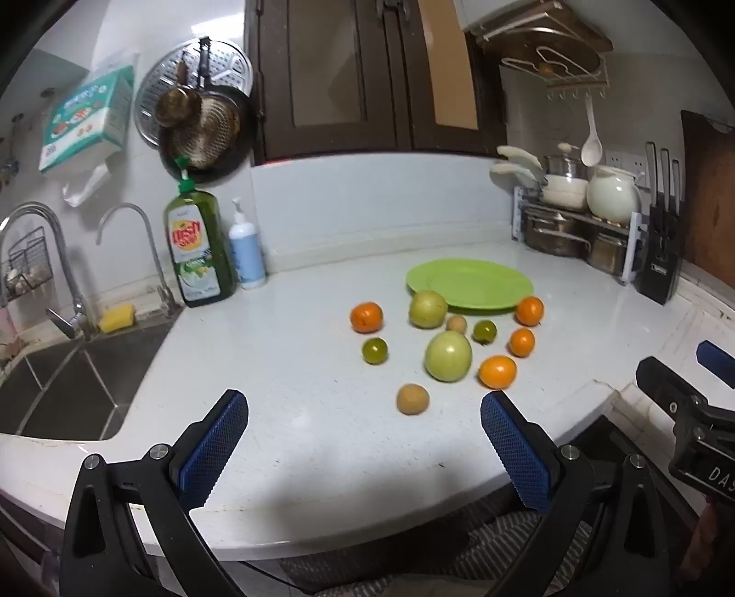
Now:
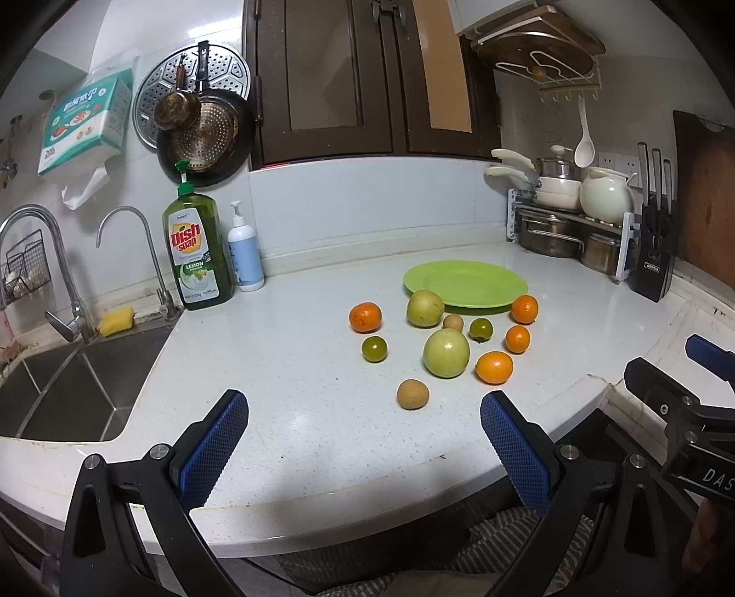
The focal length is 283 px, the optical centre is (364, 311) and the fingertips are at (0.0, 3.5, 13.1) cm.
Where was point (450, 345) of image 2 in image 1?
[453, 348]
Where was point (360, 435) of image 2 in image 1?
[357, 440]
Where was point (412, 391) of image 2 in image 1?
[411, 395]
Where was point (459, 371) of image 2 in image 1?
[460, 375]
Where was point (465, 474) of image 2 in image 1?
[466, 483]
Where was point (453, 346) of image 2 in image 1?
[455, 349]
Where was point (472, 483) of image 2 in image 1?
[474, 492]
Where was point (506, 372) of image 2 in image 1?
[510, 377]
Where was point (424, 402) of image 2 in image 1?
[424, 406]
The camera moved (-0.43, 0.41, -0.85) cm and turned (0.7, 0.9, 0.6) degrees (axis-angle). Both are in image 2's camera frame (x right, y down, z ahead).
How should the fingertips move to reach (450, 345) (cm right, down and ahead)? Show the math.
In image 1: (453, 348)
Lens distortion: small
With the camera's turn undone = (453, 348) rotated by (-0.7, -0.9, -0.6) degrees = (449, 350)
Disparity in y = 350 − 345 = 5 px, too small to triangulate
Depth by eye ≈ 26.5 cm
Right of the camera ≈ 8.4 cm
Down from the camera ≈ 3.3 cm
Offset = (right, down, depth) − fingertips = (8.4, 3.3, 26.5) − (0.0, 3.5, 13.1) = (8.4, -0.2, 13.4) cm
Would the fingertips close on that exact spot? no
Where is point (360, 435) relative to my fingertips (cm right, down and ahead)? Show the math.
In image 1: (357, 440)
Lens distortion: small
With the camera's turn undone = (357, 440) rotated by (-0.7, -0.9, -0.6) degrees = (354, 444)
Disparity in y = 444 − 435 = 9 px, too small to triangulate
Depth by eye ≈ 22.2 cm
Right of the camera ≈ -0.3 cm
Down from the camera ≈ 10.4 cm
Offset = (right, down, depth) − fingertips = (-0.3, 10.4, 22.2) − (0.0, 3.5, 13.1) = (-0.3, 6.9, 9.1) cm
Would the fingertips close on that exact spot? no
